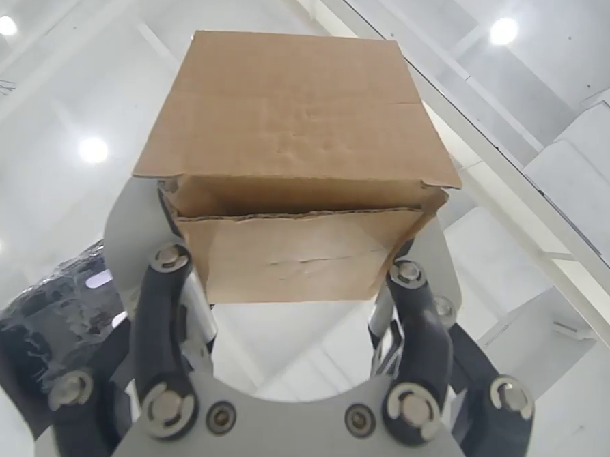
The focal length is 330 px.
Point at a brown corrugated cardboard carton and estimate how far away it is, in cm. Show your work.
Pixel: (299, 157)
Endpoints: (137, 165), (456, 173)
Size in the image = √((456 - 137)² + (173 - 165)²) = 319 px
Actual size ≈ 8.3 cm
Distance = focal length × actual size / size in the image = 330 × 8.3 / 319 = 8.6 cm
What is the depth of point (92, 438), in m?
0.064
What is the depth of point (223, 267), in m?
0.109
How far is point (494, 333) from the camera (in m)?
3.251
